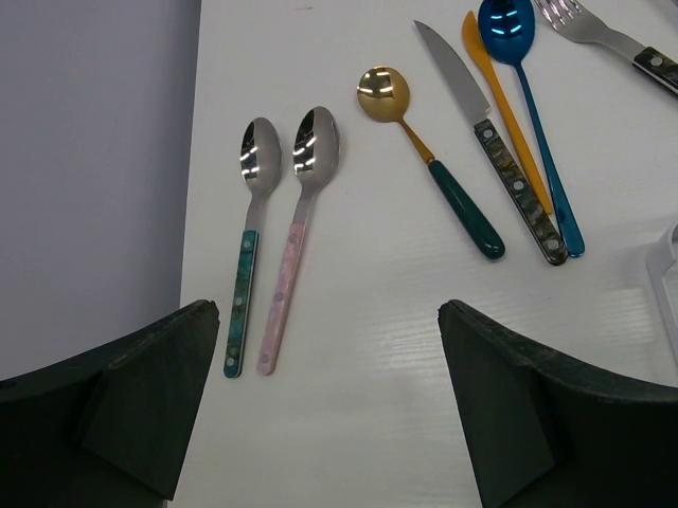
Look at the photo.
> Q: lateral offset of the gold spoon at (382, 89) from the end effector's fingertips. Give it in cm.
Probably 3.9 centimeters right.
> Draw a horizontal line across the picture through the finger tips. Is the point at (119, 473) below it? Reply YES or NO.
YES.
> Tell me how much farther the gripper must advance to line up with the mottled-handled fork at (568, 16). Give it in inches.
Around 9.8 inches forward.
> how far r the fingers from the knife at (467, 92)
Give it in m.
Close to 0.242 meters.
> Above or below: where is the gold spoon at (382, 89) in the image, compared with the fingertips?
In the image, the gold spoon at (382, 89) is above the fingertips.
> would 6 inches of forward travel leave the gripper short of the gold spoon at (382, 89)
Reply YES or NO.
YES
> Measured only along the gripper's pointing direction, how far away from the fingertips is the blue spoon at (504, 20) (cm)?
Close to 24.5 centimeters.
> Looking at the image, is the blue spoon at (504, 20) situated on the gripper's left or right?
Should be right.
